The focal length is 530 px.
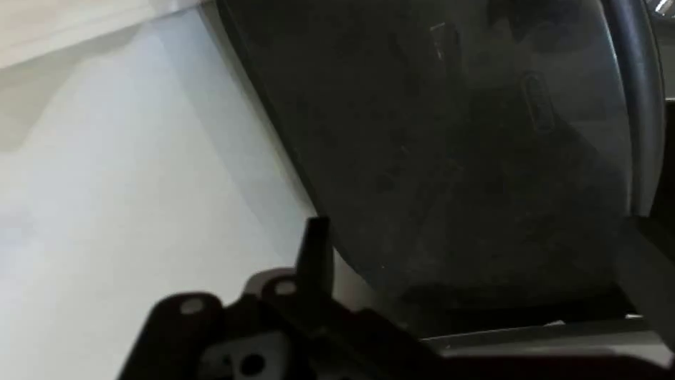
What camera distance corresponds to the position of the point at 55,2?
44.4 centimetres

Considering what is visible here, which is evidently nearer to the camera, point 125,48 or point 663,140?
point 663,140

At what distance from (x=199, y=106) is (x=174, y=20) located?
8.7 cm

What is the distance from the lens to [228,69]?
0.58 meters

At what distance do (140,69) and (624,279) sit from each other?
1.506ft

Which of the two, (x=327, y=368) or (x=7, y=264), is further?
(x=7, y=264)

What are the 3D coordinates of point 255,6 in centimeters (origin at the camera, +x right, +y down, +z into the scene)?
(-6.3, -14.3, 41.6)

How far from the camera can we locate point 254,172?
1.940ft

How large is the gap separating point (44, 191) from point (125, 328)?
12.9 centimetres

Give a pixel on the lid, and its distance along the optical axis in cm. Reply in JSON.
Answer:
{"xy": [448, 110], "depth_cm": 36.8}

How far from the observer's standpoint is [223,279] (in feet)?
1.78

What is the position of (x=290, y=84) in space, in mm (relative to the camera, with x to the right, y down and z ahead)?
(-38, -87, 438)

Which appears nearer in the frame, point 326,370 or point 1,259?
point 326,370

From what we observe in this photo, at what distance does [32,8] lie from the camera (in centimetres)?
42.9

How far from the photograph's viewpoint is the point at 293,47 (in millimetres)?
415

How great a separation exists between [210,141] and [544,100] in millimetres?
340

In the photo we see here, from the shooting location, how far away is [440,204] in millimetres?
420

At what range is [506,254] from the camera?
0.42 meters
